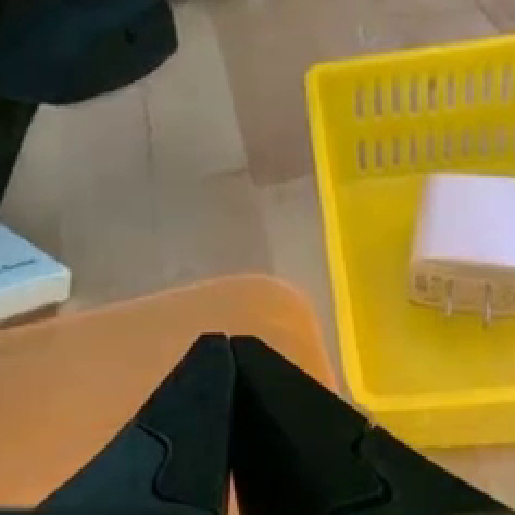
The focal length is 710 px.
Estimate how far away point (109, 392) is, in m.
0.224
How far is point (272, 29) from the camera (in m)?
0.405
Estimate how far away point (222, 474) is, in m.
0.064
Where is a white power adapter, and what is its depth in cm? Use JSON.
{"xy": [472, 274], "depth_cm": 24.0}
